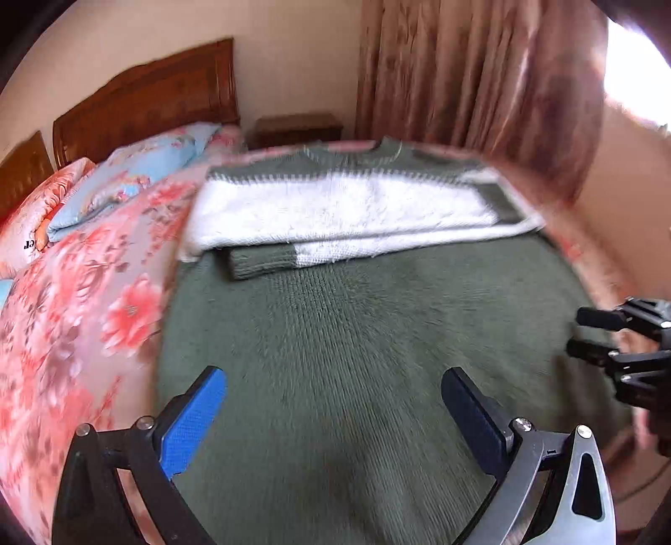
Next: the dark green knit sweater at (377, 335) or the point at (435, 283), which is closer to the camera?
Going with the dark green knit sweater at (377, 335).
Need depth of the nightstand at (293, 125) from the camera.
About 46.3 inches from the camera.
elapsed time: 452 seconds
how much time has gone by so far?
452 seconds
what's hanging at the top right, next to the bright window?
a brown curtain
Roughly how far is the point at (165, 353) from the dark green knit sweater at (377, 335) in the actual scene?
Looks like 5.6 inches.
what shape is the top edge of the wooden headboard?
curved, like an arch
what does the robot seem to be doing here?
it looks like it's folding a sweater on a bed.
